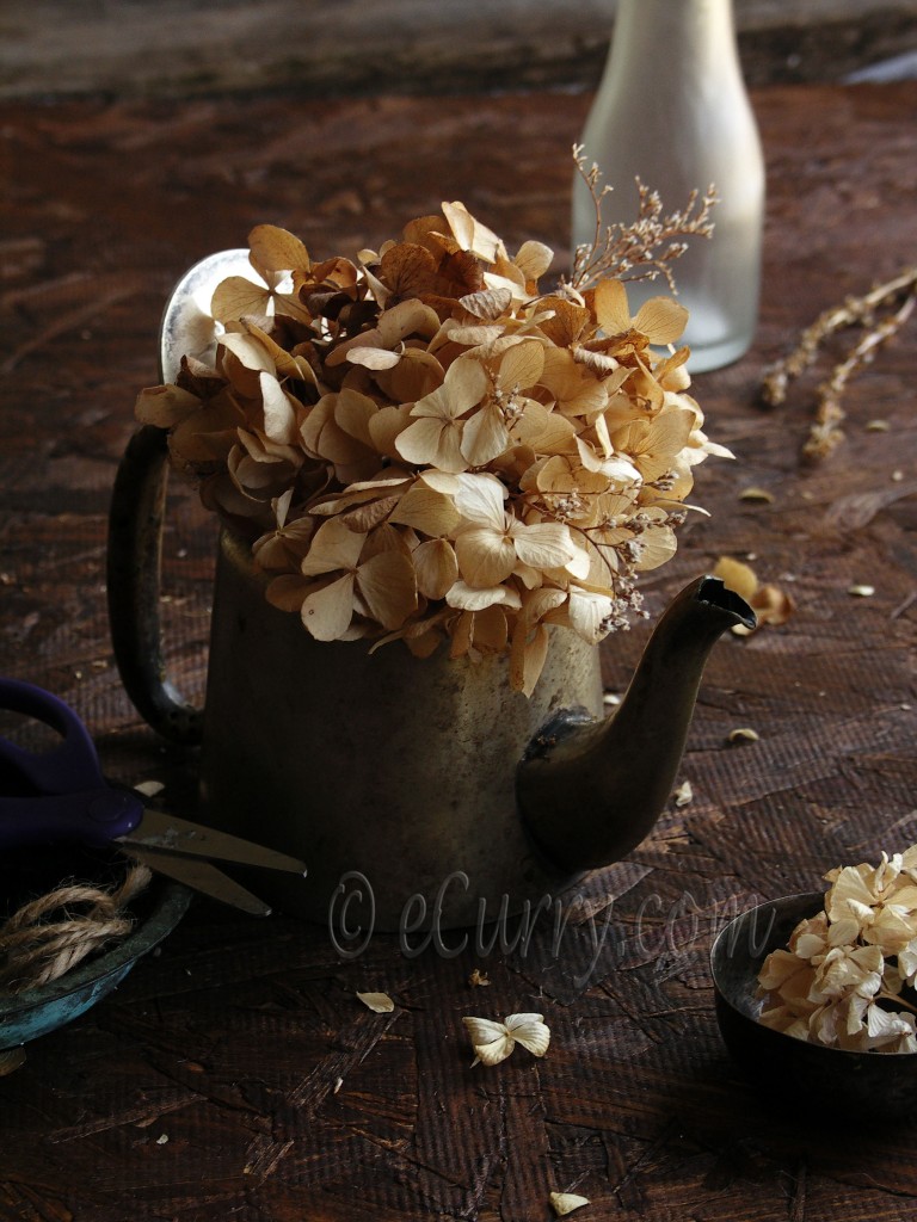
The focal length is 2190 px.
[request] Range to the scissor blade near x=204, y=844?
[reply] 67.3 cm
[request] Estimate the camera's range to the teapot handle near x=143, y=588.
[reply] 74.2 cm
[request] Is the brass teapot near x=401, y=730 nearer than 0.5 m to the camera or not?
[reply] no
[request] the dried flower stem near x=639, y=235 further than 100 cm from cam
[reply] no
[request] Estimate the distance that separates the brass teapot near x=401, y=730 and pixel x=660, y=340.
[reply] 14.0 cm
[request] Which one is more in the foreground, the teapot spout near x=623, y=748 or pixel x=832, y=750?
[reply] the teapot spout near x=623, y=748
